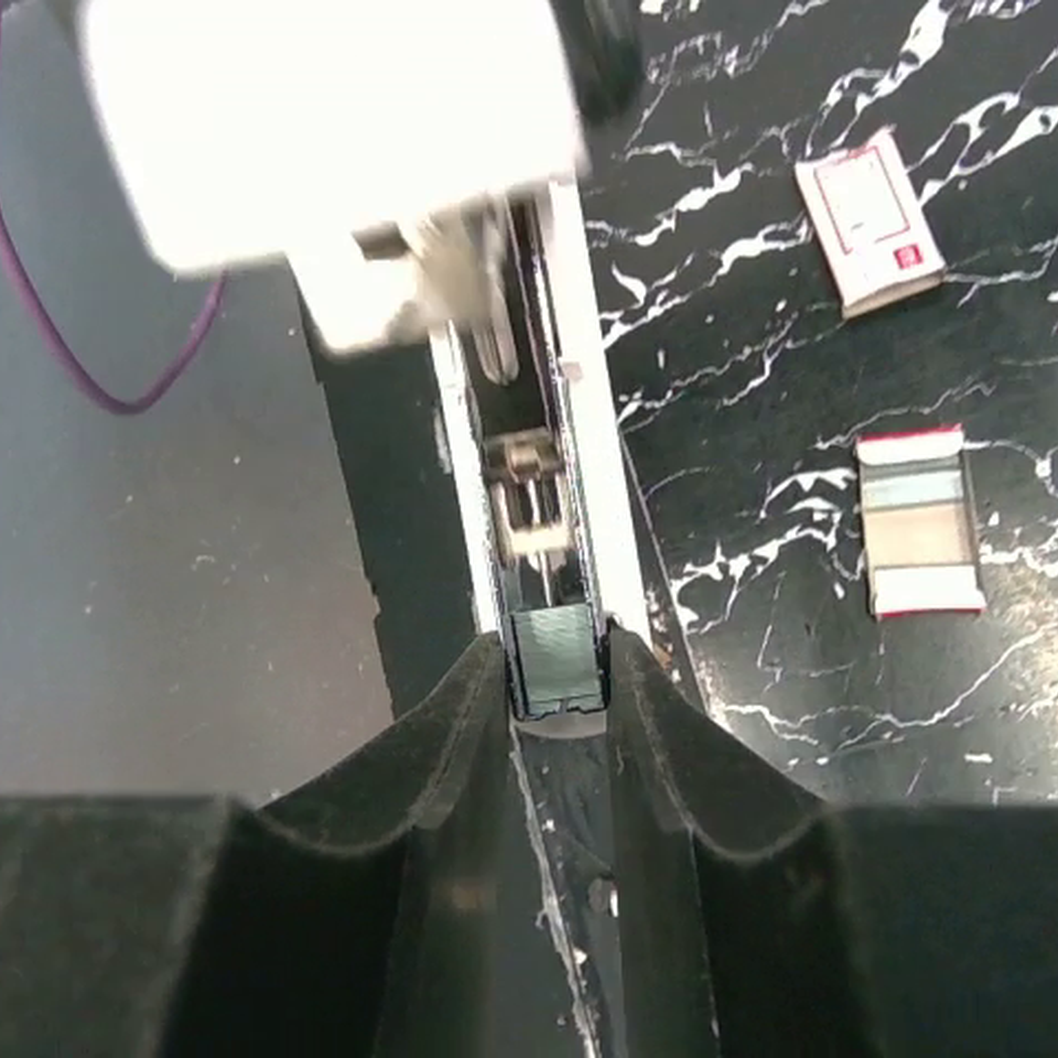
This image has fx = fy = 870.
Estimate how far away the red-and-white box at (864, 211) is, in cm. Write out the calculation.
Physical span ≈ 6.6 cm
Endpoints: (842, 153), (897, 299)
Span in pixels = √((897 − 842)² + (299 − 153)²) = 156 px
Depth = focal length × physical span ÷ span in pixels = 870 × 6.6 ÷ 156 = 36.8 cm
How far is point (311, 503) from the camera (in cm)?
42.7
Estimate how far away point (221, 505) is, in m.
0.446
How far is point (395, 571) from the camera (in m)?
0.405
